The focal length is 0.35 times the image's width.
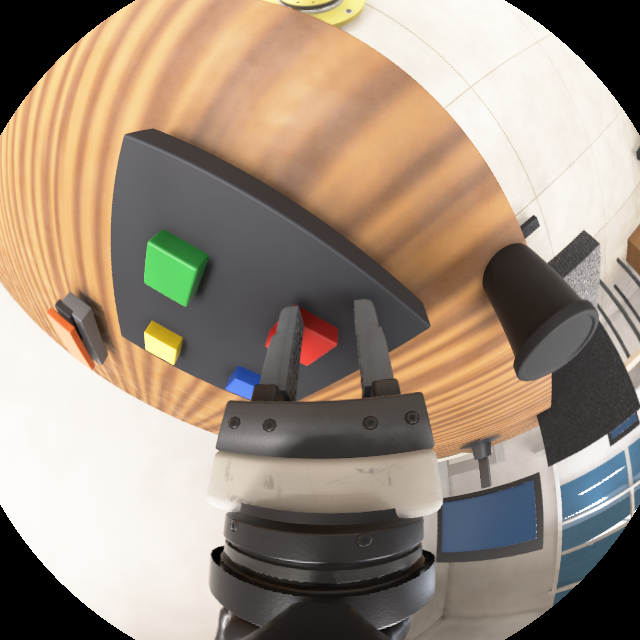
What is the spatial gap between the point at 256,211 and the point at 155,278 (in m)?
0.079

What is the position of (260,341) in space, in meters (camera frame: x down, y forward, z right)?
(0.018, 0.177, -0.048)

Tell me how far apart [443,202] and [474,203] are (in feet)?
0.084

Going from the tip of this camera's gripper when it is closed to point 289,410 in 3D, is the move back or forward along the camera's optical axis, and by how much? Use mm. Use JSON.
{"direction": "back", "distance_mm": 63}

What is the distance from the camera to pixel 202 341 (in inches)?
7.31

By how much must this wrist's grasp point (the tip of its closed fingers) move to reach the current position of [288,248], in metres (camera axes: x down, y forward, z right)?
(-0.034, -0.016, -0.021)

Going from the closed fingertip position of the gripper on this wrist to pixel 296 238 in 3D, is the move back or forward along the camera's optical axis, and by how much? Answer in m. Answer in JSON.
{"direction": "back", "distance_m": 0.021}

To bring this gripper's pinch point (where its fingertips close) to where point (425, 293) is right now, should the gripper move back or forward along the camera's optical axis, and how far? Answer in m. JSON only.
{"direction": "forward", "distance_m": 0.049}

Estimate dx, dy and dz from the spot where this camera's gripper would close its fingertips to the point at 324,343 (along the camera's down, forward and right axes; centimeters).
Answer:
(1.9, 1.8, -0.2)

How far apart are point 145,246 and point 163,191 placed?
1.82 inches

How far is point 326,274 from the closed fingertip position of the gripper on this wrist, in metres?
0.023

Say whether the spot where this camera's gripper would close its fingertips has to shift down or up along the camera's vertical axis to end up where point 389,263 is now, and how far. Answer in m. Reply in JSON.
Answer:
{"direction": "up", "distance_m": 0.040}

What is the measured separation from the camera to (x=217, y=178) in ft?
0.281

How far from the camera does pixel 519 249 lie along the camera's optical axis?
12.0 cm

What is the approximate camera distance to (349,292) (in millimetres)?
133

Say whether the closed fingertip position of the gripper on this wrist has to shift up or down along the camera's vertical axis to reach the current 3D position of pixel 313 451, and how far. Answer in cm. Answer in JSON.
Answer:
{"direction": "down", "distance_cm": 4.2}

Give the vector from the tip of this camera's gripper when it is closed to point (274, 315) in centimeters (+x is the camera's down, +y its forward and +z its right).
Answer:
(0.1, 2.3, -3.6)

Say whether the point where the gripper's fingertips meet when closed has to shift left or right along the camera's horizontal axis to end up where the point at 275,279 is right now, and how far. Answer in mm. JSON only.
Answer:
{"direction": "left", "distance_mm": 31}

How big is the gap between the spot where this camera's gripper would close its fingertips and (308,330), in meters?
0.018

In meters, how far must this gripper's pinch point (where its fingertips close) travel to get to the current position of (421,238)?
0.090
